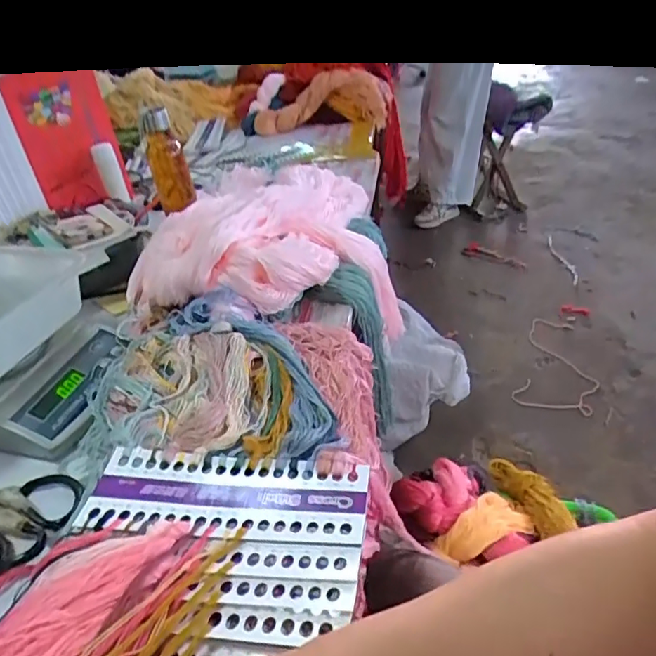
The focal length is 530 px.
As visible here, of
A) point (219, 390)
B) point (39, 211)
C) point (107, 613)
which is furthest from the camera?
point (39, 211)

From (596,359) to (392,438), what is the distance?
0.729 metres

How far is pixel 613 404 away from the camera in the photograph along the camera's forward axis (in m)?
1.410

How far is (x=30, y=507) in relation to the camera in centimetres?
52.7

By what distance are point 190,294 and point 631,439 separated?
116.4 centimetres

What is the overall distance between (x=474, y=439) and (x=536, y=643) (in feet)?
3.555

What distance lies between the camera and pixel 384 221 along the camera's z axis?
2148 millimetres

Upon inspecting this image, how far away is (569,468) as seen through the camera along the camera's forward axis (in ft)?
4.263

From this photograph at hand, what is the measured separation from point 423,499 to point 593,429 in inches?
27.35

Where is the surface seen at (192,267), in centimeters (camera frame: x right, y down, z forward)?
(-17.4, -7.8, 68.6)

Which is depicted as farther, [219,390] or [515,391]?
[515,391]

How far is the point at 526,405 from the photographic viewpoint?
143.7 cm

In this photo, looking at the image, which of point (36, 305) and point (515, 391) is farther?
point (515, 391)

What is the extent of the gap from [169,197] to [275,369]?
49.8 centimetres

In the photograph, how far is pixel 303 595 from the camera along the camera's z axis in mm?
380

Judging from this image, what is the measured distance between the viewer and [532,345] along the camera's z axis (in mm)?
1649

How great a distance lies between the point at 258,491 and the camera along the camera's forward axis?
1.522 ft

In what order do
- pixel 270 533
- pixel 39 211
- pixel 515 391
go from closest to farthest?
pixel 270 533
pixel 39 211
pixel 515 391

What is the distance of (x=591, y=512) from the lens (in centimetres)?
103.8

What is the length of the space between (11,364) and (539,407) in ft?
4.119

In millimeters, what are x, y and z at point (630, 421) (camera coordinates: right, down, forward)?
(772, 240, 1363)

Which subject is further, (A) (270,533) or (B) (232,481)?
(B) (232,481)

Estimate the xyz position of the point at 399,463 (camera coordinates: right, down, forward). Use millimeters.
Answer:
(174, 330, 1304)
